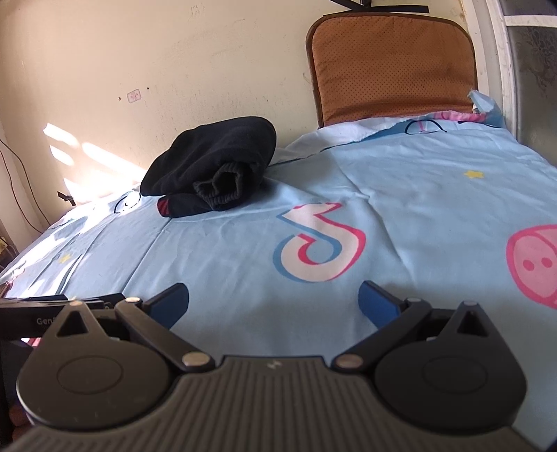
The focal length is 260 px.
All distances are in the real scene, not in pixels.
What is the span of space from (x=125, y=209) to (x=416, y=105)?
0.607m

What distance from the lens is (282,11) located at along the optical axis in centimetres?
36.3

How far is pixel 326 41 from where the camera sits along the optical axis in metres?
0.374

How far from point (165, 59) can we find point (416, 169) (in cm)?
49.2

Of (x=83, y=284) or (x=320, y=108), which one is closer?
(x=83, y=284)

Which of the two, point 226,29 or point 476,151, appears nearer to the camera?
point 476,151

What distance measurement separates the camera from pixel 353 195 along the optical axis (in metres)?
0.253

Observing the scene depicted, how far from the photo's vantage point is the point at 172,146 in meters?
0.372

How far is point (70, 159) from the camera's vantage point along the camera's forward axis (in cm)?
53.1

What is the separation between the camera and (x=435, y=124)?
0.370 m

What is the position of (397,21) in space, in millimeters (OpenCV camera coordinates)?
(236, -380, 333)

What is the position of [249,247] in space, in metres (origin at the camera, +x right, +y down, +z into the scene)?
(-0.019, 0.021, 0.226)

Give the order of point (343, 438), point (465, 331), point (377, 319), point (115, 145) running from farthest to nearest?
1. point (115, 145)
2. point (377, 319)
3. point (465, 331)
4. point (343, 438)

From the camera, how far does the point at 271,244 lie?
0.222 m

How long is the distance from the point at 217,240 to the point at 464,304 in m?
0.218

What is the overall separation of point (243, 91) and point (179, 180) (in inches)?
9.87

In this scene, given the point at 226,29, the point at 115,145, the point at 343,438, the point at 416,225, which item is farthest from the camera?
the point at 115,145

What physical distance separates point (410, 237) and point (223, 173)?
0.205 m

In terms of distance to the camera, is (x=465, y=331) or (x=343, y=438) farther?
(x=465, y=331)

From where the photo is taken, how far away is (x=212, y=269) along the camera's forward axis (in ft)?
0.696

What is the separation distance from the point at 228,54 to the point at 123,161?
1.141 ft

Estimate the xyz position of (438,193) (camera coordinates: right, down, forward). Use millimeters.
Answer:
(163, -29, 215)

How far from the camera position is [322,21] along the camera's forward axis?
358 millimetres
